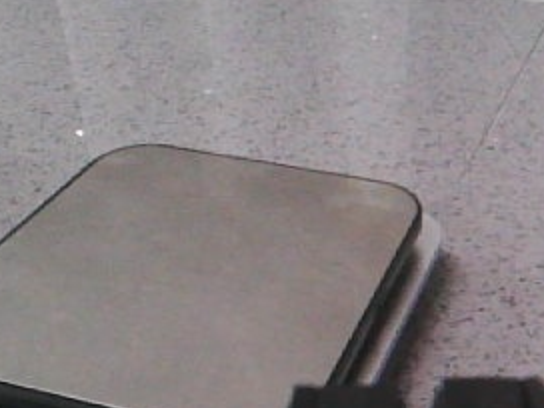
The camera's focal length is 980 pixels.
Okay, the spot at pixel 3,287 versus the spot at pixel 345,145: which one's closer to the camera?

The spot at pixel 3,287 is the nearer one.

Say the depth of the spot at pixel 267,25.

The spot at pixel 267,25 sits about 62.7 centimeters away.

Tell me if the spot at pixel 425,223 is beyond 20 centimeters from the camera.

yes

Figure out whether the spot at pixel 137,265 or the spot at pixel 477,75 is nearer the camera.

Looks like the spot at pixel 137,265.

